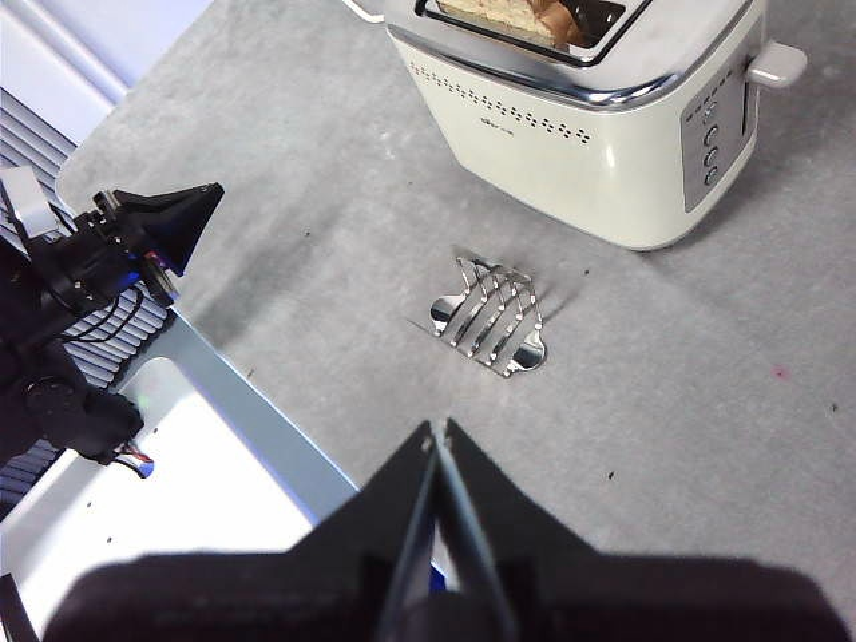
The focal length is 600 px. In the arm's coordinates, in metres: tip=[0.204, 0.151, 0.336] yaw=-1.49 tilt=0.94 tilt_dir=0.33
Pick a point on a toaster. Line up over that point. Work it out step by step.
Toaster: at (619, 130)
Going straight down, the gripper lands at: (593, 608)
Gap right in the picture ≈ 0.057 m
Gap up in the picture ≈ 0.233 m
Picture right, in the arm's axes = (cos(yaw), sin(yaw)) = (cos(-1.49), sin(-1.49)) = (0.081, -0.997)
Picture up, in the arm's axes = (-sin(yaw), cos(yaw)) = (0.997, 0.081)
Move = gap right × picture right + gap up × picture up = 0.057 × (0.081, -0.997) + 0.233 × (0.997, 0.081) = (0.237, -0.038) m
Goal = tip + move = (0.204, 0.151) + (0.237, -0.038) = (0.441, 0.113) m
Length of the move = √(0.237² + (-0.038)²) = 0.240 m
Lined up to begin with (within 0.02 m)? 0.240 ≥ 0.02, so no
